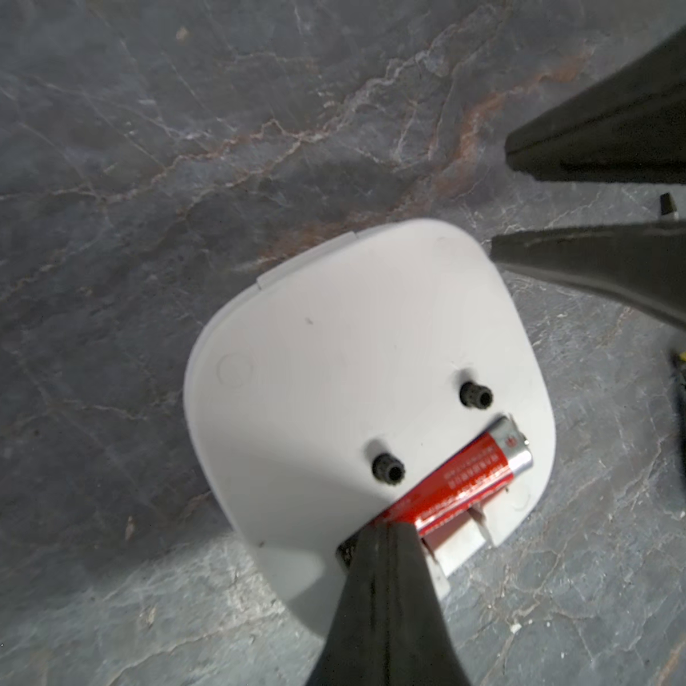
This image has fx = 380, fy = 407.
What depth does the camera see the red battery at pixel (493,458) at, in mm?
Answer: Approximately 99 millimetres
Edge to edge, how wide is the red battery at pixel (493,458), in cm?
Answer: Approximately 1.2 centimetres
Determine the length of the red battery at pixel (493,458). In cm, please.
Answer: Approximately 3.6 centimetres
